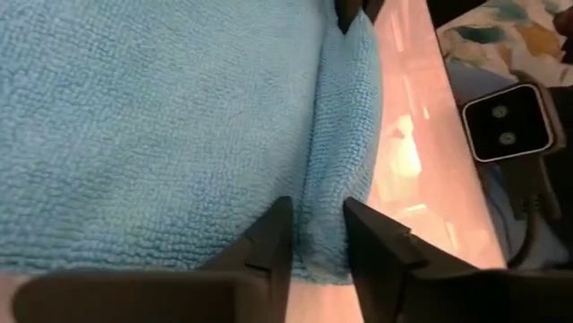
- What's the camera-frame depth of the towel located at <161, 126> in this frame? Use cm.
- Around 9.4cm
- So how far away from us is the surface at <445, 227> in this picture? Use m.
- Around 0.168m
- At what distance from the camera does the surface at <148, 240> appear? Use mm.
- Around 81mm
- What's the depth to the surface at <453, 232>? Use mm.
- Around 171mm
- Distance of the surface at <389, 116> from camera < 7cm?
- No
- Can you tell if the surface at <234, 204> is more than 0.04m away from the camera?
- Yes
